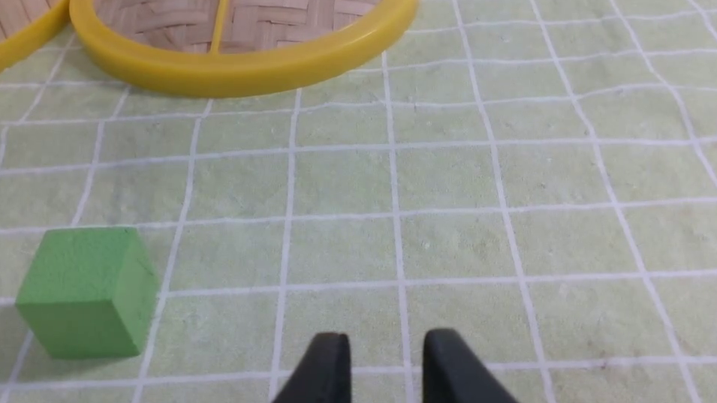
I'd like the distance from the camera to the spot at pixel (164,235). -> The camera is 29.7 cm from the spot at pixel (164,235).
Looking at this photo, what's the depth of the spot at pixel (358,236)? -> 29.0 cm.
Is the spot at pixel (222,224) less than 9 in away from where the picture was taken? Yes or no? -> No.
